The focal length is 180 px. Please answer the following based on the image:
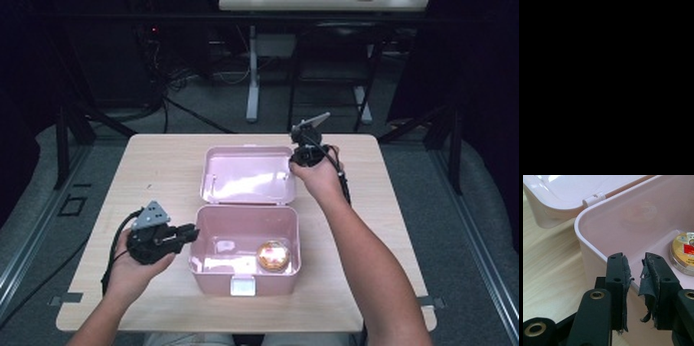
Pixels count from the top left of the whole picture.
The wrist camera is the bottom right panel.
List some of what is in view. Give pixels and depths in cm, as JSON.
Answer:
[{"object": "lid", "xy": [569, 186], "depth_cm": 24.0}]

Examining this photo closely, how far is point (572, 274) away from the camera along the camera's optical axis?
0.258 metres

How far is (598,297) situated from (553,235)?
256 mm

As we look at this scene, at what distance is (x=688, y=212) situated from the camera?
10.87 inches

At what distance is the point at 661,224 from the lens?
0.262 metres

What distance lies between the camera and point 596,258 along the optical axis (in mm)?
112

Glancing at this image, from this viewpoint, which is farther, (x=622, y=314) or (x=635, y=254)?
(x=635, y=254)

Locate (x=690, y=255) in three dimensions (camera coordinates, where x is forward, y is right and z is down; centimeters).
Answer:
(25.0, 11.9, -0.8)

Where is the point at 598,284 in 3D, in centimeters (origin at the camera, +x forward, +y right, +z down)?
(9.1, -0.5, 1.2)

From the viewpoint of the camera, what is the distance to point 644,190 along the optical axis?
18.5 cm

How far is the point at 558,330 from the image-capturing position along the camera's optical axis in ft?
0.215

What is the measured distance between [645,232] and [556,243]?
145 millimetres

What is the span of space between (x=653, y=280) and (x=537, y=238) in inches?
10.22

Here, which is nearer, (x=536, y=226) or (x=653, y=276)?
(x=653, y=276)

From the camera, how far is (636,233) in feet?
0.758

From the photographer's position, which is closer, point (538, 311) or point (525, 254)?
point (538, 311)

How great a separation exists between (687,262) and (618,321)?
0.197m

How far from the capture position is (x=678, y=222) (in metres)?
0.295
